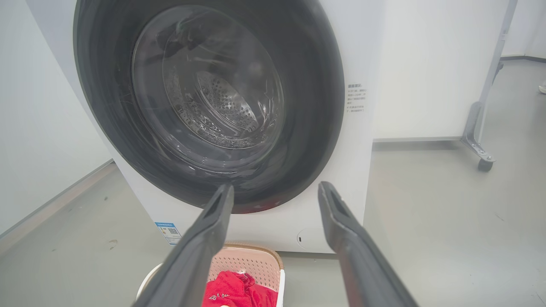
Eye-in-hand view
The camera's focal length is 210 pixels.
Q1. Give me the range from the camera to the surface at <408, 106>. Reply in plain English.
A1. From the viewpoint of this photo, the surface at <408, 106> is 83.2cm away.

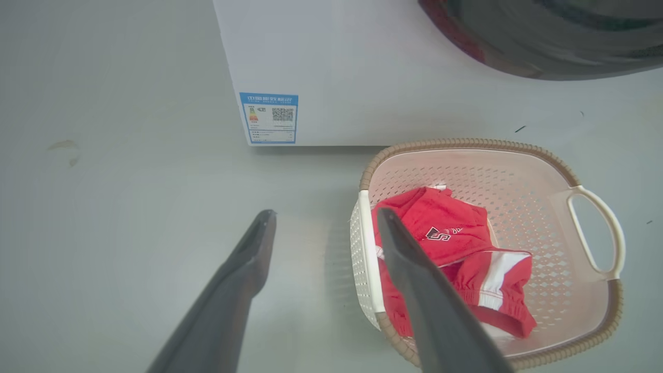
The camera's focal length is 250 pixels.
Q2. Give me the range from the camera to the surface at <520, 18>. Reply in plain English.
A2. From the viewpoint of this photo, the surface at <520, 18> is 17.8cm away.

